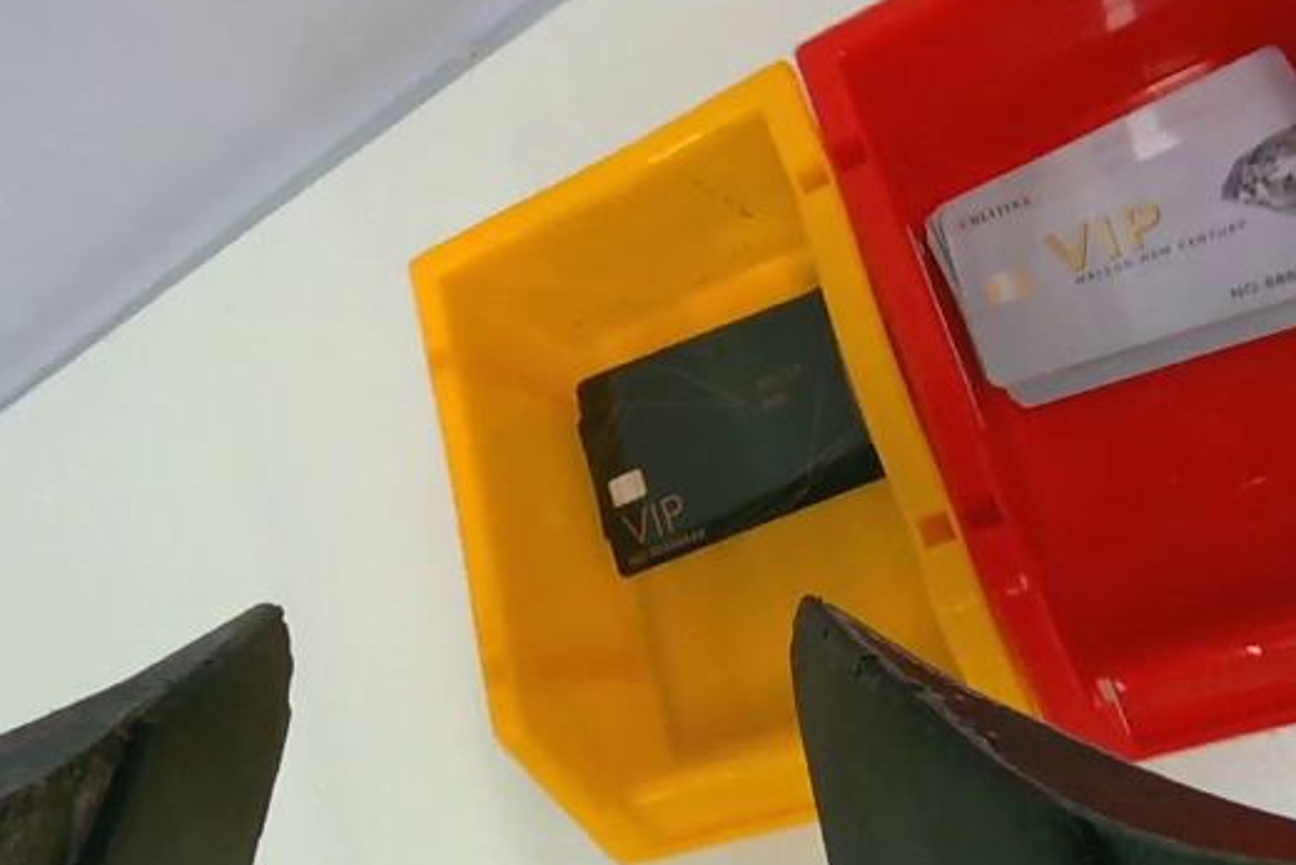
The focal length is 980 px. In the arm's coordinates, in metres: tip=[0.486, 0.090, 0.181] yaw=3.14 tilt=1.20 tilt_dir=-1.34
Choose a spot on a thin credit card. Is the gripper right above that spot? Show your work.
Thin credit card: at (1185, 233)
Spot straight below the gripper: (829, 685)
Error right in the picture ≈ 0.103 m
Error up in the picture ≈ 0.104 m
Picture right, in the arm's axes = (cos(yaw), sin(yaw)) = (cos(3.14), sin(3.14)) = (-1.000, 0.002)
Picture up, in the arm's axes = (-sin(yaw), cos(yaw)) = (-0.002, -1.000)
Move = error right × picture right + error up × picture up = 0.103 × (-1.000, 0.002) + 0.104 × (-0.002, -1.000) = (-0.103, -0.104) m
Goal = tip + move = (0.486, 0.090) + (-0.103, -0.104) = (0.383, -0.014) m
Distance to move = √((-0.103)² + (-0.104)²) = 0.146 m
Lined up (within 0.02 m)? 0.146 ≥ 0.02, so no
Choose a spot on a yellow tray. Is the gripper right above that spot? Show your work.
Yellow tray: at (636, 694)
Spot straight below the gripper: (829, 685)
Error right in the picture ≈ -0.054 m
Error up in the picture ≈ -0.002 m
Picture right, in the arm's axes = (cos(yaw), sin(yaw)) = (cos(3.14), sin(3.14)) = (-1.000, 0.002)
Picture up, in the arm's axes = (-sin(yaw), cos(yaw)) = (-0.002, -1.000)
Move = error right × picture right + error up × picture up = -0.054 × (-1.000, 0.002) + (-0.002) × (-0.002, -1.000) = (0.054, 0.002) m
Goal = tip + move = (0.486, 0.090) + (0.054, 0.002) = (0.540, 0.092) m
Distance to move = √(0.054² + 0.002²) = 0.054 m
Lined up (within 0.02 m)? 0.054 ≥ 0.02, so no
